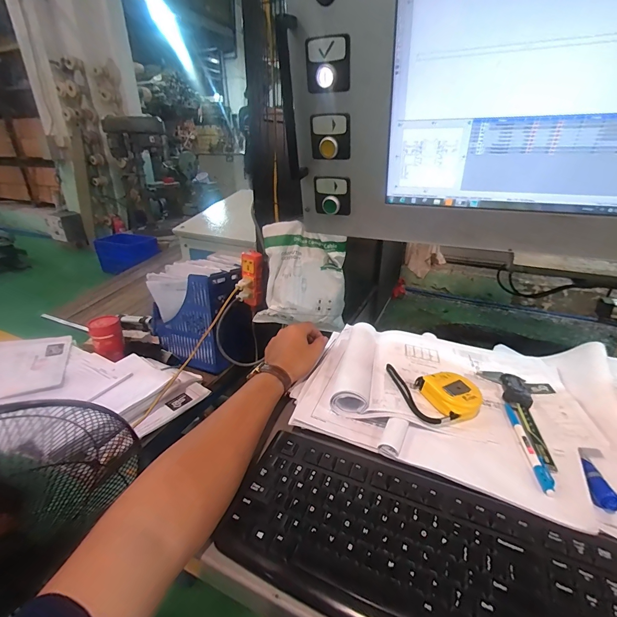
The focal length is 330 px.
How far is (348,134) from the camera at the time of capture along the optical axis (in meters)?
0.47

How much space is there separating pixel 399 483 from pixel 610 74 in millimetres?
499

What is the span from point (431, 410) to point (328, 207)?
0.34 meters

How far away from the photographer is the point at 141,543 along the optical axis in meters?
0.28

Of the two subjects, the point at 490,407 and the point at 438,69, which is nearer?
the point at 438,69

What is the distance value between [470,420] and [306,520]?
0.820ft

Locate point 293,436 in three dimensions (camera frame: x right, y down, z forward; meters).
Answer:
(-0.020, 0.167, 0.435)

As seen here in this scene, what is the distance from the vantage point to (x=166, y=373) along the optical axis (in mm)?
997

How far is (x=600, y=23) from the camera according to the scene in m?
0.34

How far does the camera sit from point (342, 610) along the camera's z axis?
0.934 feet

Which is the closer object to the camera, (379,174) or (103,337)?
(379,174)

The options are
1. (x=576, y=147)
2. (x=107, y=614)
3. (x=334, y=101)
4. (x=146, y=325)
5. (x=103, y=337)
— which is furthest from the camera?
(x=146, y=325)

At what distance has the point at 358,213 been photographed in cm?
53.7

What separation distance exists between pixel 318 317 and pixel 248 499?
0.51m

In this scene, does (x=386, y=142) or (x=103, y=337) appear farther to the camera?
(x=103, y=337)

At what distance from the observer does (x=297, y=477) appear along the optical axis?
0.39 metres

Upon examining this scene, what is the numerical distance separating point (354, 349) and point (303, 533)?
29.2 centimetres

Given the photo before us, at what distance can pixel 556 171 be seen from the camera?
1.350 feet

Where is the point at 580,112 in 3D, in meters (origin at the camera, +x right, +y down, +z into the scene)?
(0.312, -0.226, 0.384)

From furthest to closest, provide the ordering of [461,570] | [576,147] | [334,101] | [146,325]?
1. [146,325]
2. [334,101]
3. [576,147]
4. [461,570]

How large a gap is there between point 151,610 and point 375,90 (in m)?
0.59

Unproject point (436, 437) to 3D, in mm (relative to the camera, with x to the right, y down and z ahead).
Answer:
(162, 164, 422)

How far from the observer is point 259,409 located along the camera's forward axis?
45.3 cm
